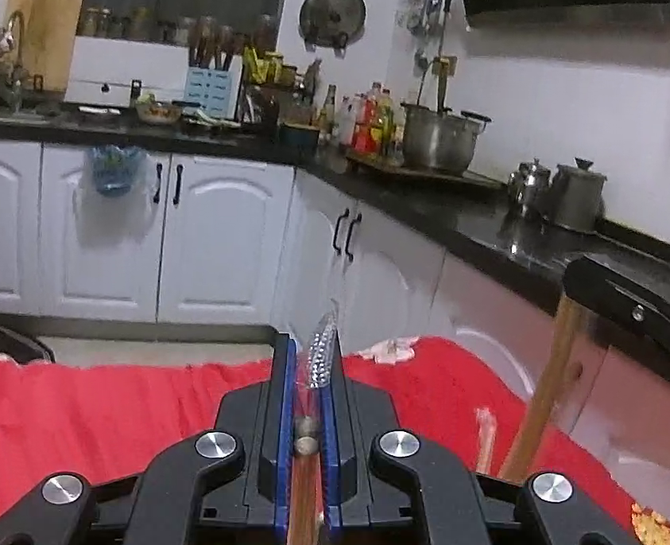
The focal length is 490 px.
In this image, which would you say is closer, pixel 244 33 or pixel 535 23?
pixel 535 23

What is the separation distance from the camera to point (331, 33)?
1961mm

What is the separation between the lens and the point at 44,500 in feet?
0.205

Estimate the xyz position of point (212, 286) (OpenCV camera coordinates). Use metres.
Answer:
(-0.415, 0.051, 1.633)

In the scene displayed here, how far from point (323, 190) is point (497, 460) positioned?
3.404ft

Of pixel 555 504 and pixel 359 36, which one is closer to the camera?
pixel 555 504

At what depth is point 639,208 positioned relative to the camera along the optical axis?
103.4cm

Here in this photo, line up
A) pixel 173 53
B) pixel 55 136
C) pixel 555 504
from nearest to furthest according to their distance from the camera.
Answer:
pixel 555 504 → pixel 55 136 → pixel 173 53

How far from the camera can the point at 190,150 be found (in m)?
1.428

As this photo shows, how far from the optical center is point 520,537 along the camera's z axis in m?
0.068

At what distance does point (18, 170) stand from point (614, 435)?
1.569m

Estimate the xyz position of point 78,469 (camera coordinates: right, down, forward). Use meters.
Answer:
(-0.215, 0.174, 0.354)

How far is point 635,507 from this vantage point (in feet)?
1.367

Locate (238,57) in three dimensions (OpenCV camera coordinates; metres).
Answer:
(-0.395, -0.896, 1.885)

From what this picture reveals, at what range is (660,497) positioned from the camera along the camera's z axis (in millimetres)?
451

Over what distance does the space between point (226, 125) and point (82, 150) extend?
65.5 cm

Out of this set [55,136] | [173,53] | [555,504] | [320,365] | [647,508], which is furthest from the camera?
[173,53]

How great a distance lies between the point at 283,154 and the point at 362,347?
0.719 metres

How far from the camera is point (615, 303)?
170 millimetres

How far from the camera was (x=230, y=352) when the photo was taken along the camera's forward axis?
1.682 m

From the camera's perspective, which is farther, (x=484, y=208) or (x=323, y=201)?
(x=323, y=201)

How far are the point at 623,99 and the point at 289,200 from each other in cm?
108.0

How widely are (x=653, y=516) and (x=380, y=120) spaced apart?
1.606 metres
